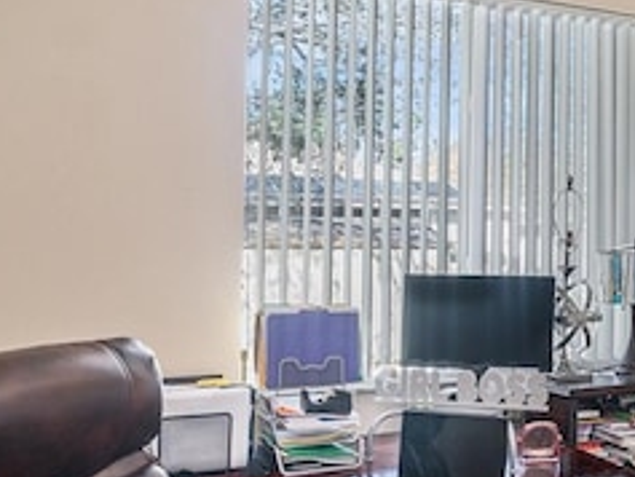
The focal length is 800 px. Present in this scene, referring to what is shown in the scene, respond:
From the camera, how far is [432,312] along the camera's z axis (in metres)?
2.72

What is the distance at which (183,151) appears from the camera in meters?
2.87

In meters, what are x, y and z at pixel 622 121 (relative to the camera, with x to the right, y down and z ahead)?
(1.31, -0.51, 3.27)

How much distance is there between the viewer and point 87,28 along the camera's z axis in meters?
2.83

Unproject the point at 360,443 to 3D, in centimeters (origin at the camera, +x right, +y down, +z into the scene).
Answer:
(15, 66, 259)

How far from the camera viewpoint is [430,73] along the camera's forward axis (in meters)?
3.04

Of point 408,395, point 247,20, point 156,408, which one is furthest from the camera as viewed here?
point 247,20

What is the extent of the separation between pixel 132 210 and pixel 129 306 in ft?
1.03

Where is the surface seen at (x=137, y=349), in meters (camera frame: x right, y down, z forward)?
(-0.40, 0.27, 2.08)

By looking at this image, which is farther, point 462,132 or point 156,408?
point 462,132

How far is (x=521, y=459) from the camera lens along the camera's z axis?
7.53 feet

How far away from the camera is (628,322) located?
125 inches

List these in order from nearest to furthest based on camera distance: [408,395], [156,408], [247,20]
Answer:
[156,408] → [408,395] → [247,20]

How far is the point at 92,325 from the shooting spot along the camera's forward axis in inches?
111

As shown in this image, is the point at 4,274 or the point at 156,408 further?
the point at 4,274

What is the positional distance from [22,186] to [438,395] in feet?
4.70

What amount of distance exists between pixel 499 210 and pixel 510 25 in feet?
2.44

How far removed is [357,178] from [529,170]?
2.35 ft

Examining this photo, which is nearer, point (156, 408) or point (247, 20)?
point (156, 408)

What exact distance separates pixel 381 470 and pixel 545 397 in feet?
1.86

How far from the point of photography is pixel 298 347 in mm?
2606

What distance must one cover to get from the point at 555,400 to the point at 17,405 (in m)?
1.67

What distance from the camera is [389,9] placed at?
3012 mm
